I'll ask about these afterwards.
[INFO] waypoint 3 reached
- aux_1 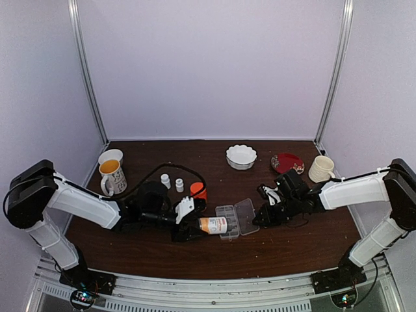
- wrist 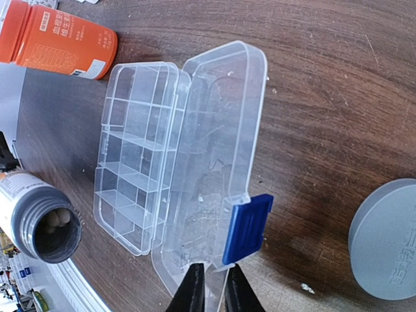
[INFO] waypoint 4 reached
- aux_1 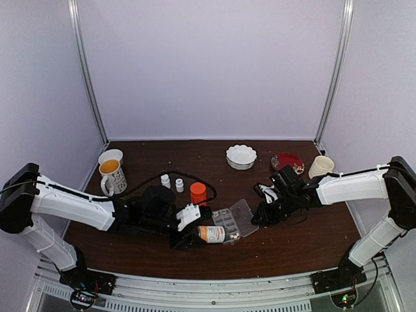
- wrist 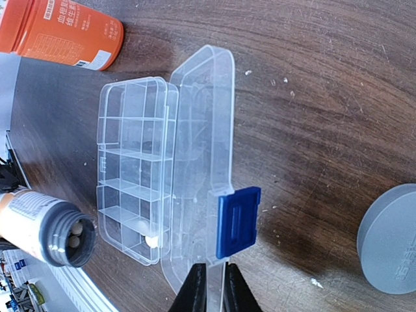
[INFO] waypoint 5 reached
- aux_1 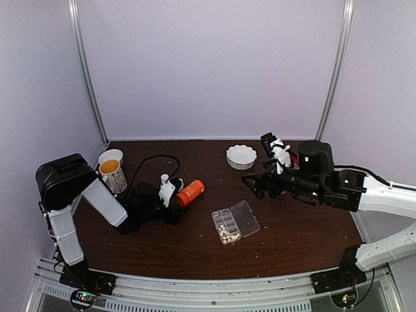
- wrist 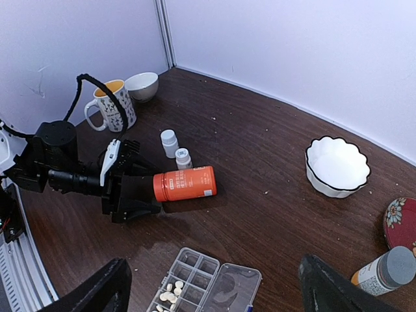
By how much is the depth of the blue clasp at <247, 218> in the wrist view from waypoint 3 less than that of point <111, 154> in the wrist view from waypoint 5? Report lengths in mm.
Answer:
228mm.
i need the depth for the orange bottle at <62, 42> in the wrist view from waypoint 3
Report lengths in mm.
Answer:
About 128mm.
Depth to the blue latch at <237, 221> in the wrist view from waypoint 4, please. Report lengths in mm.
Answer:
About 77mm.
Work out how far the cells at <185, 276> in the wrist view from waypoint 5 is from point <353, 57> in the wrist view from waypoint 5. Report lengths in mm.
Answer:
About 566mm.
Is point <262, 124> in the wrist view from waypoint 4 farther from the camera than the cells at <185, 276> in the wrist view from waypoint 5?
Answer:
No.
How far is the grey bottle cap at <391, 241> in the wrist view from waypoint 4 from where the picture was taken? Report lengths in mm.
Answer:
About 66mm.
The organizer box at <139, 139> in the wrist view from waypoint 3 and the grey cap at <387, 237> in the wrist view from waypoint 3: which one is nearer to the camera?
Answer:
The grey cap.
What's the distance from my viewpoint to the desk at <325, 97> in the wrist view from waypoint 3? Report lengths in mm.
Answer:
About 91mm.
